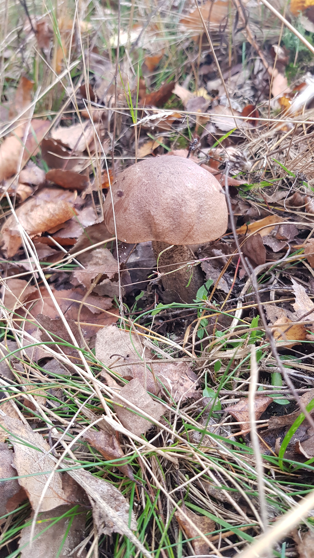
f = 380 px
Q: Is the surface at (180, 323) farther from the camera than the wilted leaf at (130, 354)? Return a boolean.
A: True
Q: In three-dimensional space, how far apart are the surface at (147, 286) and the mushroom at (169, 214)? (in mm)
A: Roughly 80 mm
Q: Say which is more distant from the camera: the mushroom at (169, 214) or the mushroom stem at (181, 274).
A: The mushroom stem
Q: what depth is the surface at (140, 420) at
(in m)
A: Roughly 0.171 m
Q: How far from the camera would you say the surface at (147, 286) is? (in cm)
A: Roughly 27.1 cm
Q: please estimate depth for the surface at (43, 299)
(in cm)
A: Roughly 25.8 cm
